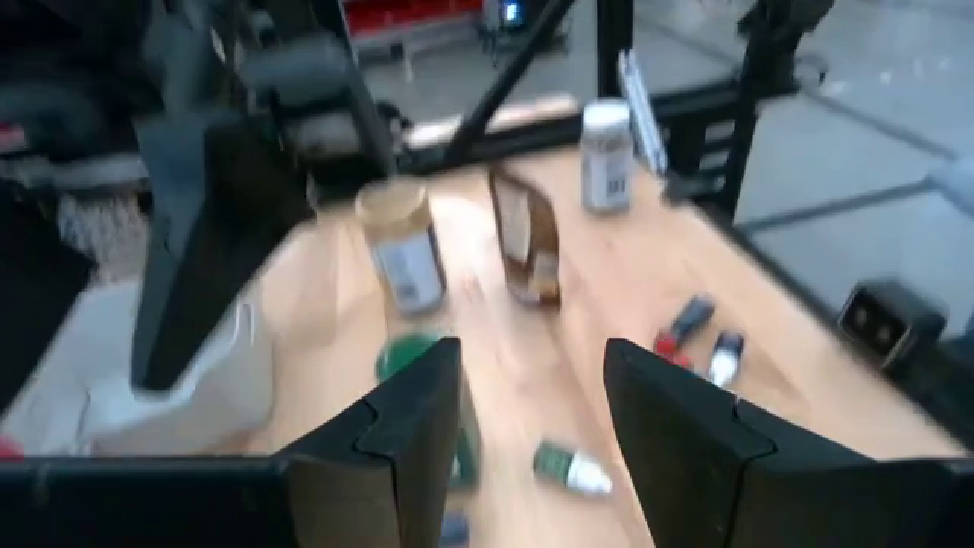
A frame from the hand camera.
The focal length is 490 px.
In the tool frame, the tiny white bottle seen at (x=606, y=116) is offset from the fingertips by 102mm right, 40mm up and 414mm forward.
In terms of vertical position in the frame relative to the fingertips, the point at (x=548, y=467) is further down.
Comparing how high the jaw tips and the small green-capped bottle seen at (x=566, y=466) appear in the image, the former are higher.
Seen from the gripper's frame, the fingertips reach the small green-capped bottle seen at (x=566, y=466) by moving 36mm right, 156mm down and 148mm forward.
